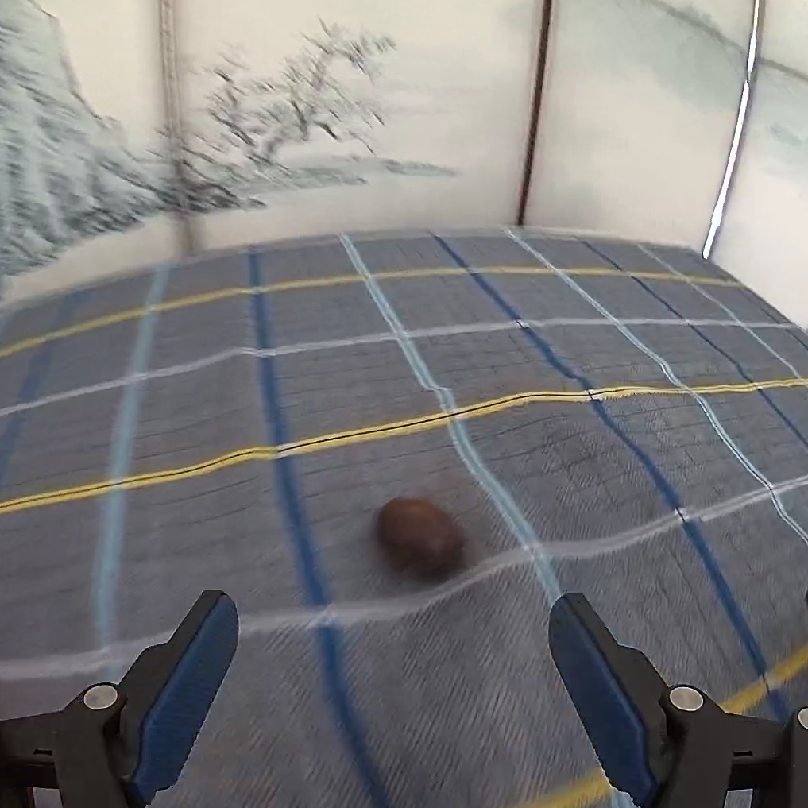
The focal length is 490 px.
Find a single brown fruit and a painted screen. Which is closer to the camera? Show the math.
Single brown fruit: pixel (419, 538), depth ~ 21.1 cm
Painted screen: pixel (311, 111), depth ~ 50.1 cm
Comparison: 21.1 < 50.1
Closer: single brown fruit
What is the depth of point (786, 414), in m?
0.341
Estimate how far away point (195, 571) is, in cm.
22.3
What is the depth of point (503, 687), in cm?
17.5
